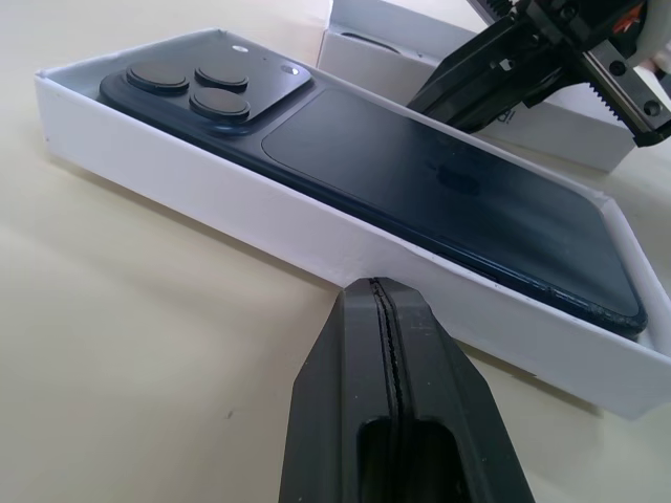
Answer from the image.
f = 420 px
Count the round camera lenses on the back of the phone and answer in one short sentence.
There are three round camera lenses.

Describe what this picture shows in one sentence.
A dark blue smartphone lies face down in an open white box on a pale surface, with black gripper parts close to it and another white box part behind.

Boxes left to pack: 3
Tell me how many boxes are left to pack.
3 boxes

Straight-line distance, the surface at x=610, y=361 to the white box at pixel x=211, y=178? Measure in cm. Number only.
10.0

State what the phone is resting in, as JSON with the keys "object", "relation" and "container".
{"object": "phone", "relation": "in", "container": "open white box"}

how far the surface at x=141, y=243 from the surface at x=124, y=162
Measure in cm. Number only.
2.1

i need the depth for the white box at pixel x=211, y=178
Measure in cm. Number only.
9.6

